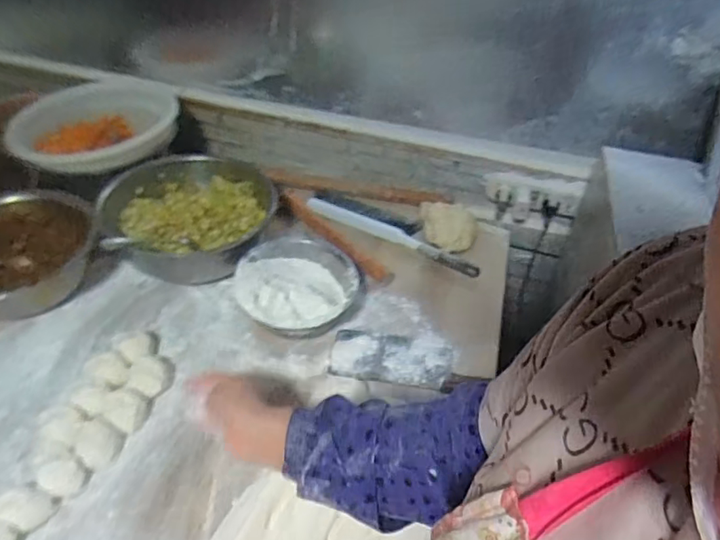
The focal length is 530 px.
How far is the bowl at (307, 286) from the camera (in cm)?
80.0
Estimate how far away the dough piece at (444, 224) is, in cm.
98.7
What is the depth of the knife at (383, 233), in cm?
95.3
